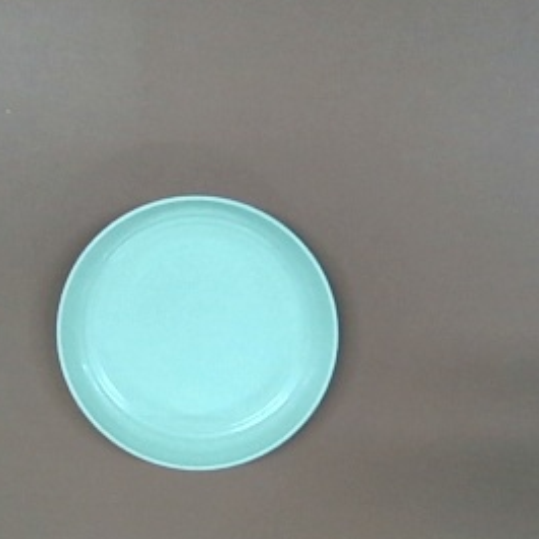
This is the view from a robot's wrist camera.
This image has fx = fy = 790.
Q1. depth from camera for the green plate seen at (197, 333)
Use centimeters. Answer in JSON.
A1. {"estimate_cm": 57.5}

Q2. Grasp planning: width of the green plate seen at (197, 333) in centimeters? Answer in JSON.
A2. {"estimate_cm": 20.0}

